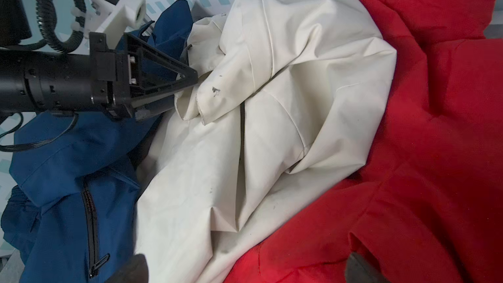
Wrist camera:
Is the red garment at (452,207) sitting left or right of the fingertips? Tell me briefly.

Right, judging by the image.

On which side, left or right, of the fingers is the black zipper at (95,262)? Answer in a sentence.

I'm going with left.

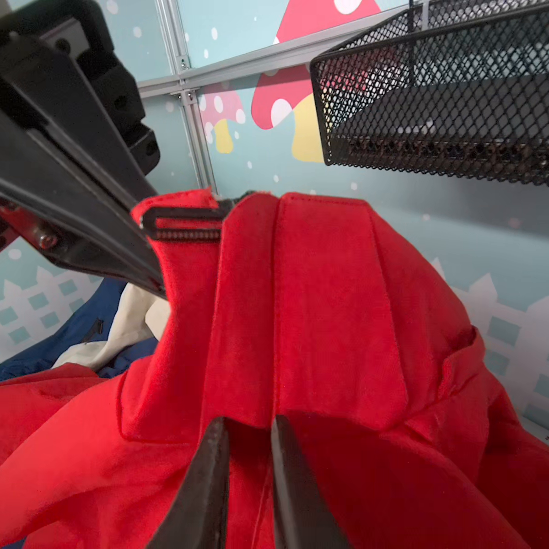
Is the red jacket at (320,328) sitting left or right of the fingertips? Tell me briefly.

Right, judging by the image.

